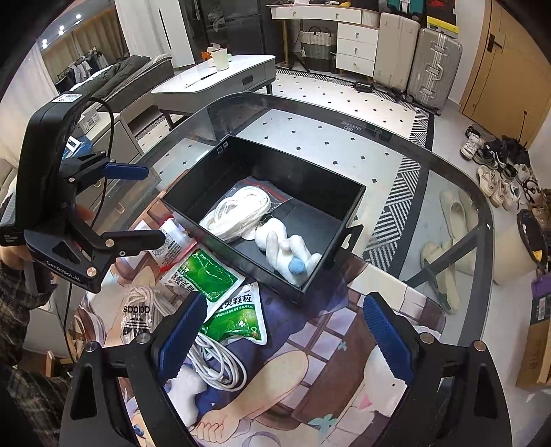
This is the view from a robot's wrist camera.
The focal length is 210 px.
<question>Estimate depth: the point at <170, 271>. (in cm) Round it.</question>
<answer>22 centimetres</answer>
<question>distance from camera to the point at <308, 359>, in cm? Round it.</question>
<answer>18 centimetres</answer>
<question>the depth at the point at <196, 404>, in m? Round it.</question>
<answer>0.16 metres</answer>
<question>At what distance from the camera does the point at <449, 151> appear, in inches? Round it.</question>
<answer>37 inches</answer>
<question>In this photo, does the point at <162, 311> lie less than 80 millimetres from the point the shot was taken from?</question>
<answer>No</answer>
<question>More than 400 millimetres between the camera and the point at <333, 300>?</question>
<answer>No</answer>
